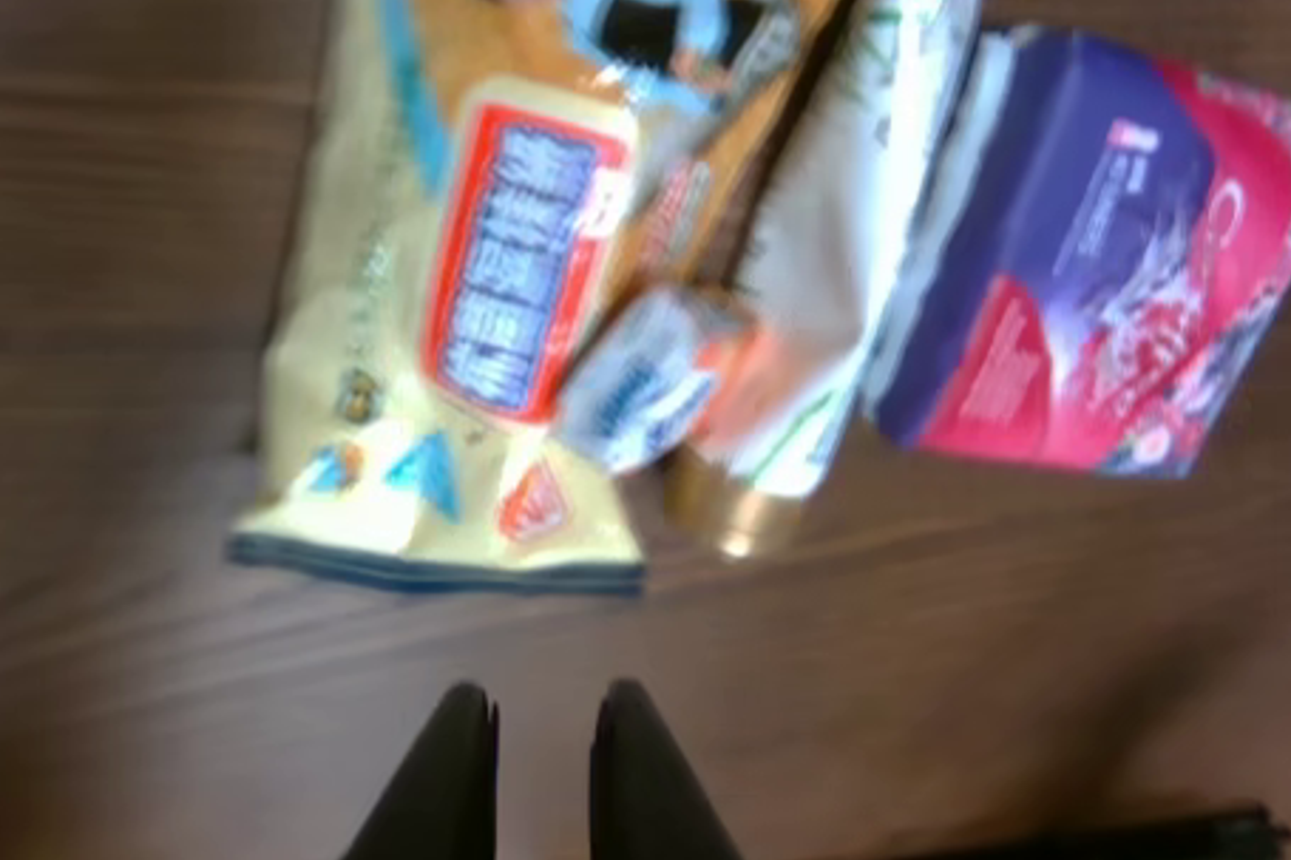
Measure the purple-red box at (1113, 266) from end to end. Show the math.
True size ≈ 12.8 cm
Edges: (1046, 466), (1182, 66)
Apparent size = √((1182 − 1046)² + (466 − 66)²) = 422 px
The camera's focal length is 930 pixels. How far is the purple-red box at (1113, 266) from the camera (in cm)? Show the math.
Depth = focal length × true size ÷ apparent size = 930 × 12.8 ÷ 422 = 28.2 cm
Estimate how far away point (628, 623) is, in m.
0.370
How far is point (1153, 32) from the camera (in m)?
0.311
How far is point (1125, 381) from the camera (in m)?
0.295
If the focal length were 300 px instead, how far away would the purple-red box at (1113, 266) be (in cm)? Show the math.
Depth = focal length × true size ÷ apparent size = 300 × 12.8 ÷ 422 = 9.1 cm
